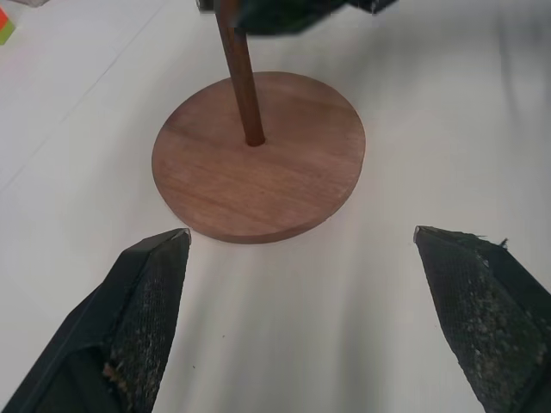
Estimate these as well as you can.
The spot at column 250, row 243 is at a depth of 198 millimetres.
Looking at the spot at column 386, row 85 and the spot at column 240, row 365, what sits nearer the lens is the spot at column 240, row 365.
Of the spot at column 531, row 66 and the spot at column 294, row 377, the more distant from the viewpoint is the spot at column 531, row 66.
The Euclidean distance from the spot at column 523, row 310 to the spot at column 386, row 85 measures 227 millimetres.
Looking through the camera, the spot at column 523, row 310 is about 60 millimetres away.
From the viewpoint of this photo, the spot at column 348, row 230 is 198 millimetres away.
